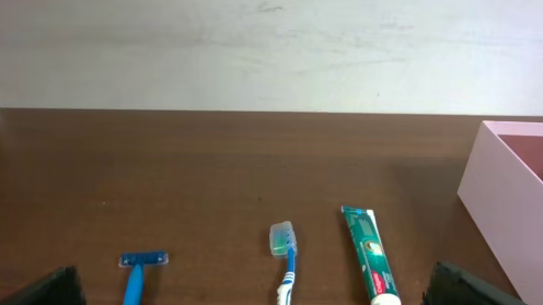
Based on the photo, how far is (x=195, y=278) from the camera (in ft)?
1.003

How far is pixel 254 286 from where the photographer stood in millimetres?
298

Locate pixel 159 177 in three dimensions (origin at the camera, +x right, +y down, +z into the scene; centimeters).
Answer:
(-14.2, 3.2, 44.3)

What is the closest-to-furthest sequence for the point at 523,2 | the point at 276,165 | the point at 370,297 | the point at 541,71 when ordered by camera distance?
the point at 370,297, the point at 276,165, the point at 523,2, the point at 541,71

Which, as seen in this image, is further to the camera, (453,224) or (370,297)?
(453,224)

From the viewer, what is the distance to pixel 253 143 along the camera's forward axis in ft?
1.717

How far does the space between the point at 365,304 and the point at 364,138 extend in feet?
0.975

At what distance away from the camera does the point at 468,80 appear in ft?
1.939

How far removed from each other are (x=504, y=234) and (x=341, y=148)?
238 mm

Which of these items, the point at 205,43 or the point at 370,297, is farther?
the point at 205,43

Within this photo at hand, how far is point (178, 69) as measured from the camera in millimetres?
606

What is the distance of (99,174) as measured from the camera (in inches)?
17.74

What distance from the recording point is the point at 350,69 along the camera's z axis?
0.592 m

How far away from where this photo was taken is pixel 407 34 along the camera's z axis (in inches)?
22.03

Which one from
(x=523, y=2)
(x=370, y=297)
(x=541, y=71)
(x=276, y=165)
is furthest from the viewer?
(x=541, y=71)

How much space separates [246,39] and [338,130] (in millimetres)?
208

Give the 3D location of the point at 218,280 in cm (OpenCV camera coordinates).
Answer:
(-4.6, 11.1, 30.4)

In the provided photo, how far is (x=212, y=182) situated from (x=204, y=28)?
0.274 metres

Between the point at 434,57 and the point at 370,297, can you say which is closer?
the point at 370,297

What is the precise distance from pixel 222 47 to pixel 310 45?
5.62 inches

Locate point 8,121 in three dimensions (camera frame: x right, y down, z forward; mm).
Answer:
(-458, -53, 597)

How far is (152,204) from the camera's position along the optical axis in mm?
396

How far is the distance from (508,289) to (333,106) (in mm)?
393
